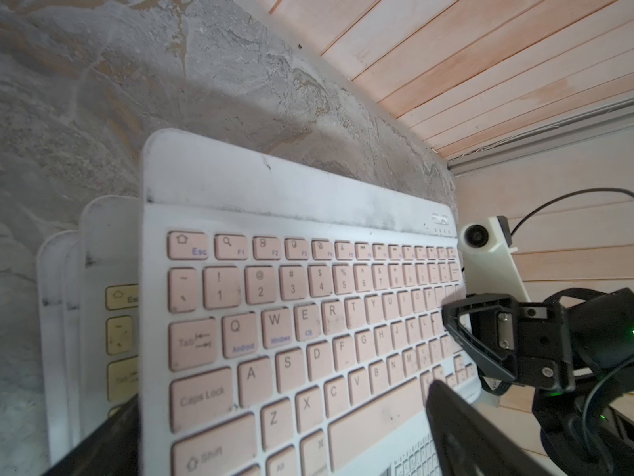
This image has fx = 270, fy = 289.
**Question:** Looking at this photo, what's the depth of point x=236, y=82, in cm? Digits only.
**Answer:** 19.5

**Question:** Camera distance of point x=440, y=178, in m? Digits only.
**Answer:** 0.541

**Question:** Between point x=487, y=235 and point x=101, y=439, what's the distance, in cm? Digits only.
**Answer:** 29.3

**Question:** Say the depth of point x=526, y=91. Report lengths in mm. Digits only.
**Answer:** 446

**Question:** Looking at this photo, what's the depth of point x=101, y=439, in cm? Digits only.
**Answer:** 6.3

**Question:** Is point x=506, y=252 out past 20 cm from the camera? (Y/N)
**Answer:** Y.

